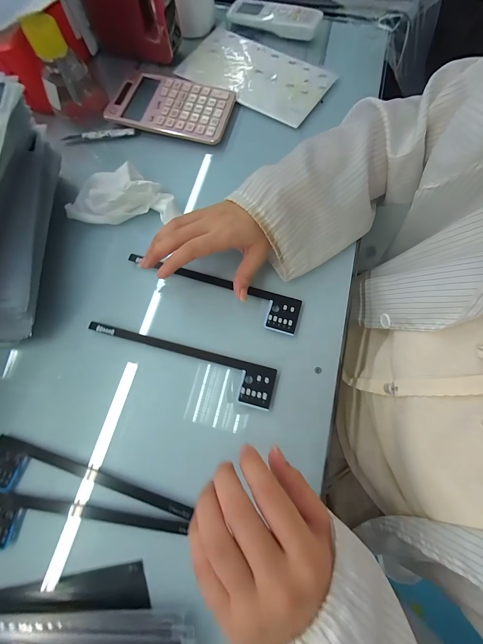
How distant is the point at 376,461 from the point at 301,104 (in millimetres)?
507

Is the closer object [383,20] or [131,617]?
[131,617]

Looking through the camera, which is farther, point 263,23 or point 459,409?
point 263,23

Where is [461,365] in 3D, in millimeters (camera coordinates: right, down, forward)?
(183, 36, 216)

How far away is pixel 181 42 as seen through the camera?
44.1 centimetres

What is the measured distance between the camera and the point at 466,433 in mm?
201

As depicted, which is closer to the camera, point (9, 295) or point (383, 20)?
point (9, 295)

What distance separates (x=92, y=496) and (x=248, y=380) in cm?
18.7

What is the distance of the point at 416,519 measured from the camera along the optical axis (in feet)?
0.784

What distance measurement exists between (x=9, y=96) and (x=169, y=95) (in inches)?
8.39

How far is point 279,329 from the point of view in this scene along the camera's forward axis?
300mm

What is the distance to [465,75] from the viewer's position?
242 mm

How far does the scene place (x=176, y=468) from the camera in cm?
26.6

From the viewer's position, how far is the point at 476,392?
7.94 inches

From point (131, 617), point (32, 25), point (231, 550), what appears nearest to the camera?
point (231, 550)

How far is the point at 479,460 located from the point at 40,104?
67.5cm

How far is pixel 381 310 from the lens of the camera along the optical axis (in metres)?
0.298

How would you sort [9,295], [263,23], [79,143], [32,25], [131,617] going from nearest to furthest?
[131,617] → [9,295] → [32,25] → [79,143] → [263,23]

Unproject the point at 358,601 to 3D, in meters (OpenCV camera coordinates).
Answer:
(0.070, 0.168, 0.156)

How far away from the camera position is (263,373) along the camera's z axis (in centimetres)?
28.6

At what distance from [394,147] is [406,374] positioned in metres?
0.247

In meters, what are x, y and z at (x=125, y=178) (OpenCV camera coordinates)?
(-0.145, -0.179, 0.323)

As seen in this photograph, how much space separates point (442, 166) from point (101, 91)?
1.552 feet
